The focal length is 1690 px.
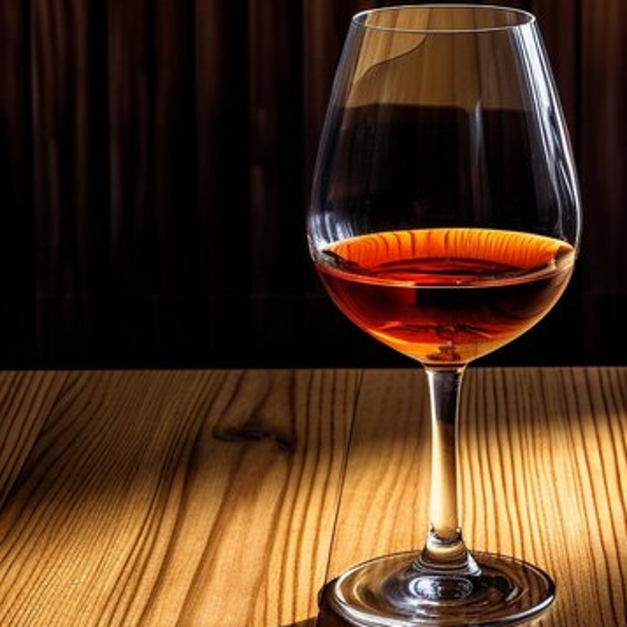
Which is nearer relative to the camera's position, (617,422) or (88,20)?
(617,422)

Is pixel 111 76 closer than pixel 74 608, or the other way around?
pixel 74 608

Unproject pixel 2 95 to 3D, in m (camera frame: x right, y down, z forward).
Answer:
(-0.44, -0.31, 2.40)

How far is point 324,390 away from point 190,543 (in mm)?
223

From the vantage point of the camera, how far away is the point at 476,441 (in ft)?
2.86

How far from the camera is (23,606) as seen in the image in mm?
678

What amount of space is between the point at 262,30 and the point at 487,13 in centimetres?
174

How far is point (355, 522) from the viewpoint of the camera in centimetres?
76

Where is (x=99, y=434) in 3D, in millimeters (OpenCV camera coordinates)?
(-111, 63, 883)

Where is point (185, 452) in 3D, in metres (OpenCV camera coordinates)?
(-0.06, 0.07, 0.85)

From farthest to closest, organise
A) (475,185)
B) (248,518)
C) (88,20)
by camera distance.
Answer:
(88,20), (248,518), (475,185)

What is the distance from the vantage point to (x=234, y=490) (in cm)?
80

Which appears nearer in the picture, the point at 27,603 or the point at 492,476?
the point at 27,603

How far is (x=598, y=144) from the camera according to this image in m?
2.39

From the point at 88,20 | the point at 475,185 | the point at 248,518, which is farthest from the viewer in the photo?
the point at 88,20

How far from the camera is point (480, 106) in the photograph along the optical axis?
0.63m

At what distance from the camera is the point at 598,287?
2436 millimetres

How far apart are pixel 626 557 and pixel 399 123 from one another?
218mm

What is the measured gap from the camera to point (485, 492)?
801 mm

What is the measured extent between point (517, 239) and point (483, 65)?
0.07 m

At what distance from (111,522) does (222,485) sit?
0.06 meters

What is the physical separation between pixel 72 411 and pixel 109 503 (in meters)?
0.14

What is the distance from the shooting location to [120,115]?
7.85ft
